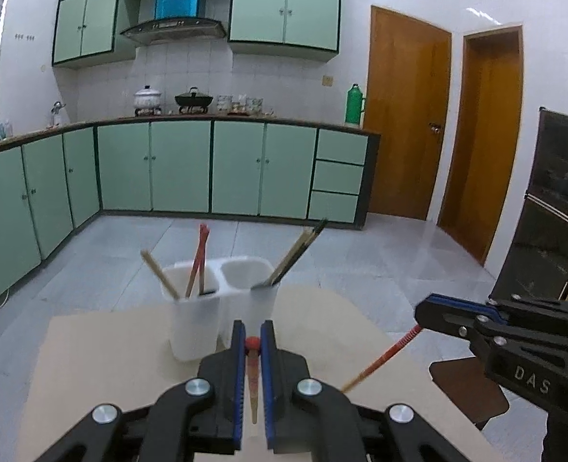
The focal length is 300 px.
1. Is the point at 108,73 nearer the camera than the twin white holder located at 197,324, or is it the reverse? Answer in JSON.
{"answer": "twin white holder located at 197,324"}
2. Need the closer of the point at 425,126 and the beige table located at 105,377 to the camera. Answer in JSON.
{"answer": "beige table located at 105,377"}
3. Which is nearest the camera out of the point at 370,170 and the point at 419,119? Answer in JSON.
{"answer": "point at 370,170"}
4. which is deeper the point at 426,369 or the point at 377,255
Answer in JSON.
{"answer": "point at 377,255"}
